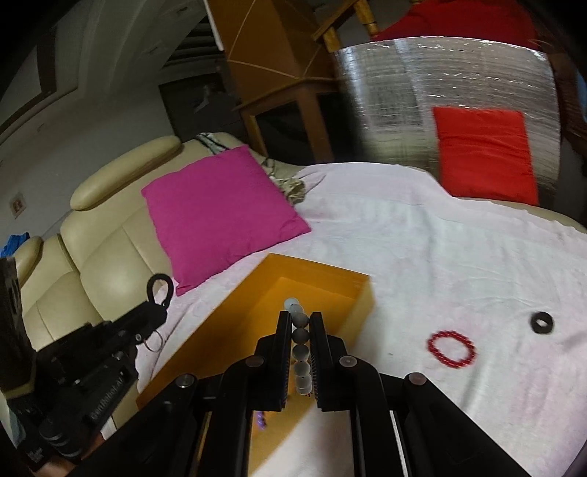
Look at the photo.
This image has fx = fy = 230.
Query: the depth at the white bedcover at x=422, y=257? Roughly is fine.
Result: From the lens, the white bedcover at x=422, y=257 is about 38 centimetres away.
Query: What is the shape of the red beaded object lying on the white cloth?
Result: A round ring
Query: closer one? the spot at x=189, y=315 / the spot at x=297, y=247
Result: Between the spot at x=189, y=315 and the spot at x=297, y=247, the one closer to the camera is the spot at x=189, y=315.
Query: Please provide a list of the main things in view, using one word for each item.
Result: Pillows, bedcover, box, bracelets, gripper, sofa
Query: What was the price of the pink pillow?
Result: The price of the pink pillow cannot be determined from the photo.
